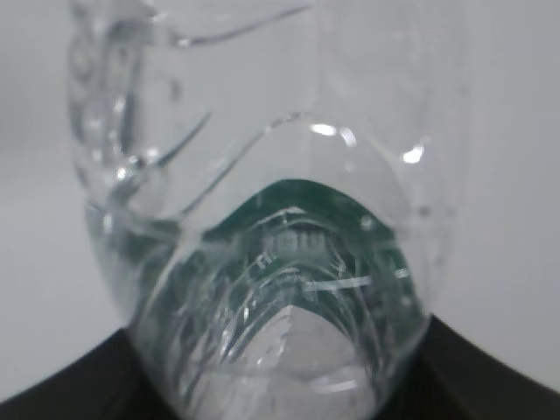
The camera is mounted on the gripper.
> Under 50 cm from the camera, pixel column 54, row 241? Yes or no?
Yes.
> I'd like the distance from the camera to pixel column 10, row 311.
32.7 cm.
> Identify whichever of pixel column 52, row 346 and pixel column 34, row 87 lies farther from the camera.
Pixel column 52, row 346.
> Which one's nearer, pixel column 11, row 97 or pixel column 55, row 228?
Pixel column 11, row 97.
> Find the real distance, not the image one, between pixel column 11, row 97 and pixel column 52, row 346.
21.4 cm.
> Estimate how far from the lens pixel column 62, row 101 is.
31.7 cm.
